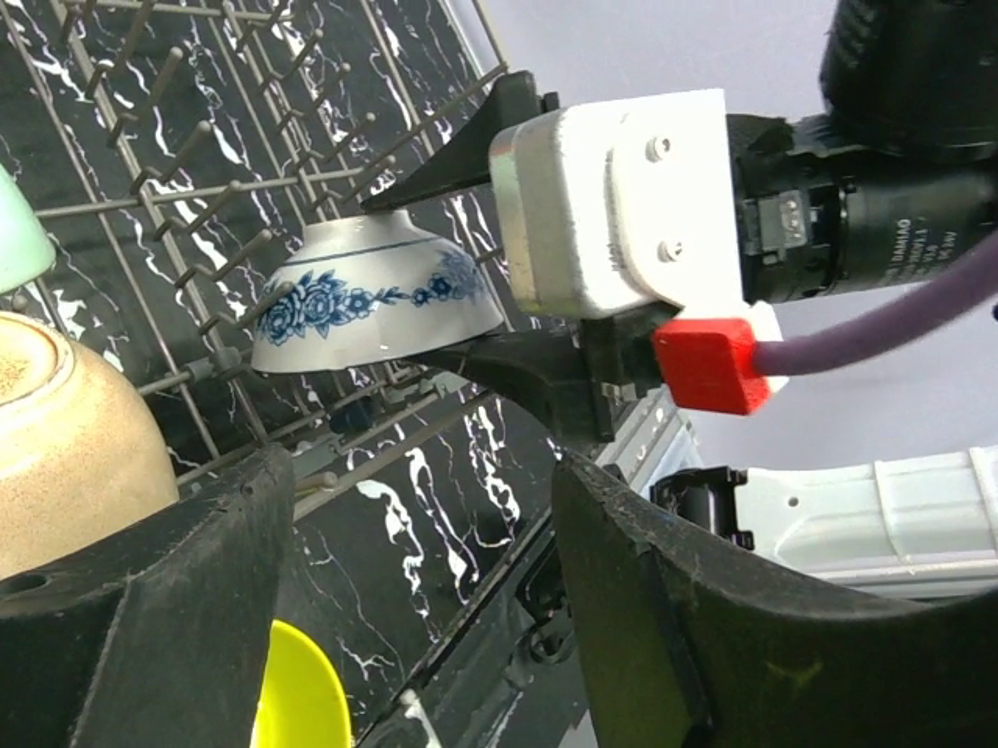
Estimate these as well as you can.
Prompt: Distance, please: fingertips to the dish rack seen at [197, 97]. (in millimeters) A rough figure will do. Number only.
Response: 362

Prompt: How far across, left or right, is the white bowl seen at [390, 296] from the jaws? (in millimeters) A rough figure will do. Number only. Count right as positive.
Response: -13

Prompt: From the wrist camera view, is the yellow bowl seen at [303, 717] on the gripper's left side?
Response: Yes

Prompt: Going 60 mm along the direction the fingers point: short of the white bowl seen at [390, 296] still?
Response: Yes

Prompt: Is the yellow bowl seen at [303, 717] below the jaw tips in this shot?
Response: Yes

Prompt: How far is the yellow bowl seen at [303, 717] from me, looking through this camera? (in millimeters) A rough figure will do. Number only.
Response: 321

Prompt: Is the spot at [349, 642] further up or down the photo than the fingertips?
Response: Down

